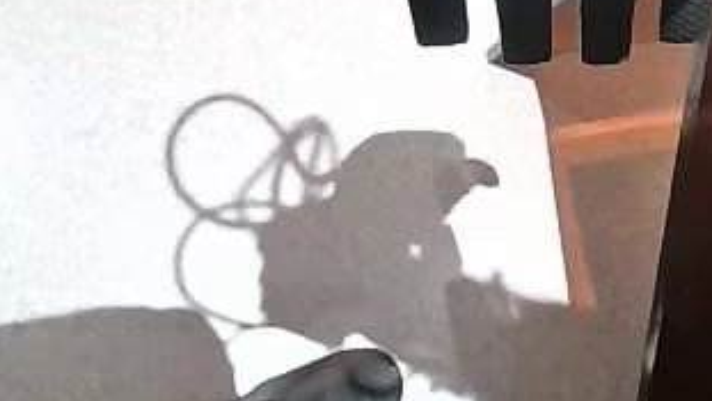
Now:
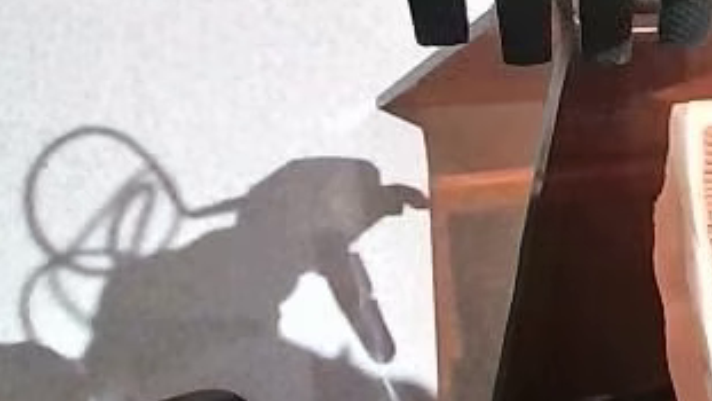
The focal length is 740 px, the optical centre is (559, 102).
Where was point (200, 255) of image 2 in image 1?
[334, 216]
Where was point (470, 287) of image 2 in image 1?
[598, 237]
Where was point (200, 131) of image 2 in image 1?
[322, 97]
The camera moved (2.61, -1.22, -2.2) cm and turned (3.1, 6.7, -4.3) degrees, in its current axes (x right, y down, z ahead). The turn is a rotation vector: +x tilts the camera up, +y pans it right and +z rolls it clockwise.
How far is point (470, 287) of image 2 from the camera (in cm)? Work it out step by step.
Match in image 1: (598, 237)
Lens distortion: small
Corrected for the turn = (598, 237) rotated by (-3.1, -6.7, 4.3) degrees = (499, 278)
Parallax in x = 499 − 470 = 29 px
Pixels from centre = 499 − 559 = -60 px
Depth = (focal length × move right − pixels from centre × move ahead) / parallax = (740 × 2.61 − (-60) × (-2.2)) / 29 = (1931.4 − 132) / 29 = 1799.4 / 29 = 62.0 cm
